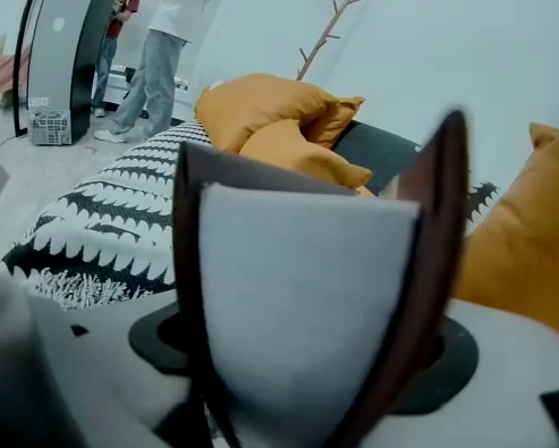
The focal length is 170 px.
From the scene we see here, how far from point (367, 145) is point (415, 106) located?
194 mm

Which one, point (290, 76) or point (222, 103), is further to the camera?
point (290, 76)

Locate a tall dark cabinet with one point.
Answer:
[62,45]

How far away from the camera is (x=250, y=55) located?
44.17 inches

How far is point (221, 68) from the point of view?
1.240 meters

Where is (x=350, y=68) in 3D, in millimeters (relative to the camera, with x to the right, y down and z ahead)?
(374, -814, 638)

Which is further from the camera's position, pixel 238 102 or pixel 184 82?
pixel 184 82

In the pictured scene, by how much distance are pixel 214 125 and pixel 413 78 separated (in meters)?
0.654

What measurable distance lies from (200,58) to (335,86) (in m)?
1.556

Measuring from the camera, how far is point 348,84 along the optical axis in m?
0.645

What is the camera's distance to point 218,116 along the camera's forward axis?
0.448 m

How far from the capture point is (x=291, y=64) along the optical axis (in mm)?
1123

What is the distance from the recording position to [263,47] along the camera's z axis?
1058 millimetres

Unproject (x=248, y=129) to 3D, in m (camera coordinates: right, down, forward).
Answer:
(-0.078, -0.229, 0.378)

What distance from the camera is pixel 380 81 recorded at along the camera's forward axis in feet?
1.512

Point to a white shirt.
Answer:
(181, 11)

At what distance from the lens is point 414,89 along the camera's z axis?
1.095ft

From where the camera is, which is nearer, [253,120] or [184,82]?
[253,120]

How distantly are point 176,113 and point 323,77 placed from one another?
1730mm

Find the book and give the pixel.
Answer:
(302,306)
